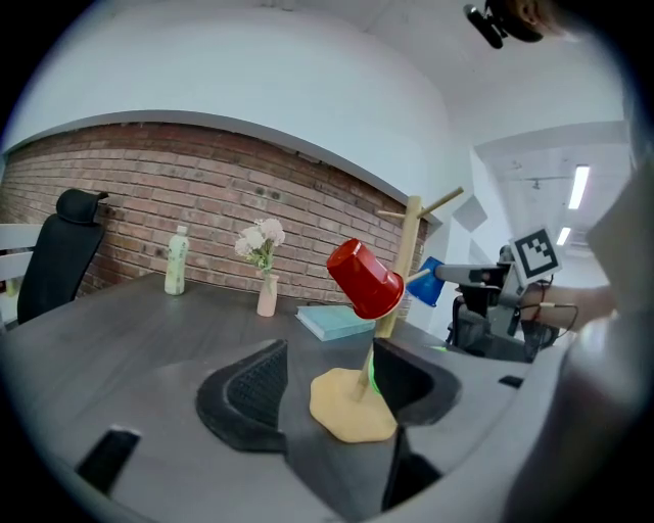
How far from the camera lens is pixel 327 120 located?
1.801 ft

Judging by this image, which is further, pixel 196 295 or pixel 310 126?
pixel 310 126

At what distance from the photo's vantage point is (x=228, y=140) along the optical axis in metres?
0.520

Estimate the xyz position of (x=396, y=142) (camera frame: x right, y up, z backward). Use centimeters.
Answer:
(38.9, 67.9, -70.5)

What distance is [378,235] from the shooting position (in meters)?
0.882

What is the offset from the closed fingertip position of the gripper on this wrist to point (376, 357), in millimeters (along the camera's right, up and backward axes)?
(28, -19, 7)

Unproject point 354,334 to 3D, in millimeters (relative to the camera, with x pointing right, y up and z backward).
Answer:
(84, -241, -475)

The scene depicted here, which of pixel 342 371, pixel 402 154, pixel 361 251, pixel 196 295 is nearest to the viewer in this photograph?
pixel 361 251

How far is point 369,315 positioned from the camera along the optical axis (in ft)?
0.550

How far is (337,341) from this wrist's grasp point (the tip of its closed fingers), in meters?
0.349

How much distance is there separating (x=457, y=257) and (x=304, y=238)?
3.622ft

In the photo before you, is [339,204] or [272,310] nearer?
[272,310]

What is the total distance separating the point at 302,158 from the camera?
66.5cm

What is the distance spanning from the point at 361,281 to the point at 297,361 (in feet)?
0.832

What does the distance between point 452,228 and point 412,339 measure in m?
0.854

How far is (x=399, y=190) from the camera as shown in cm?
74.6

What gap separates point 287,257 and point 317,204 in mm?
293

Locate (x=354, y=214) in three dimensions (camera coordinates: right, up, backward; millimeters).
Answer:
(138, 257, -804)

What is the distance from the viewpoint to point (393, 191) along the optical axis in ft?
2.516

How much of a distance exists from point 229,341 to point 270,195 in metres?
0.589

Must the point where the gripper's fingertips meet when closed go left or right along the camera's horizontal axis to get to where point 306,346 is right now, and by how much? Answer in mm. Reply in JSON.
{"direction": "left", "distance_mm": 64}

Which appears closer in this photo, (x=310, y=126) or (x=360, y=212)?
(x=310, y=126)

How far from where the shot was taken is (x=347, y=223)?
0.795m

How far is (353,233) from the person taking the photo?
814 mm

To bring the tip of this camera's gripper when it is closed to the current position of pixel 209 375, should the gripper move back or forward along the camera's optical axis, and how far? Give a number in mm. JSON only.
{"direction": "back", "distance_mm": 60}

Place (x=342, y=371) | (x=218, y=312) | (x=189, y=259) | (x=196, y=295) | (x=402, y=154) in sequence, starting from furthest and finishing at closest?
(x=402, y=154) → (x=189, y=259) → (x=196, y=295) → (x=218, y=312) → (x=342, y=371)

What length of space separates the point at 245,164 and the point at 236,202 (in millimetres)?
180
